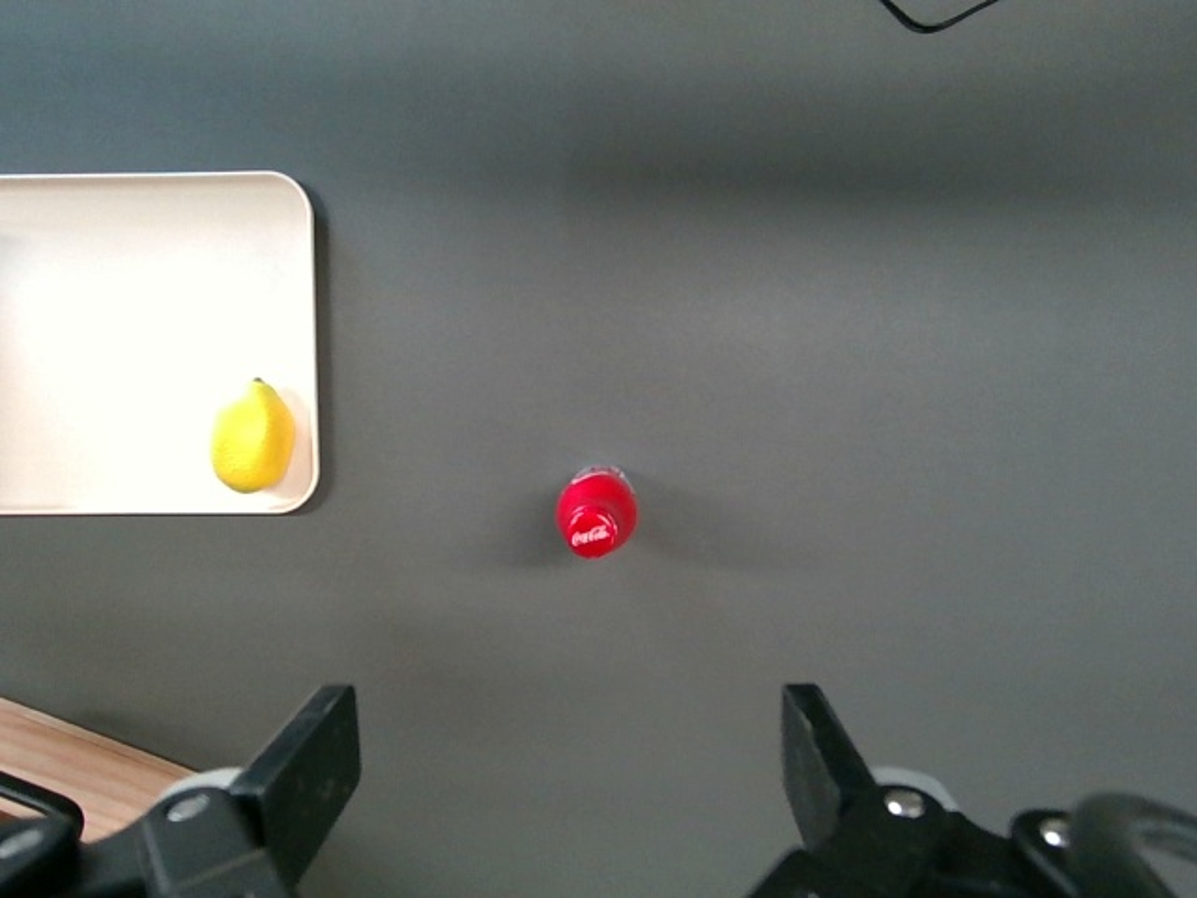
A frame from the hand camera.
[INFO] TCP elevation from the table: 41 centimetres.
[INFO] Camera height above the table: 57 centimetres.
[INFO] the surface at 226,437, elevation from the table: 5 centimetres.
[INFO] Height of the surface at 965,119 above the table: 0 centimetres.
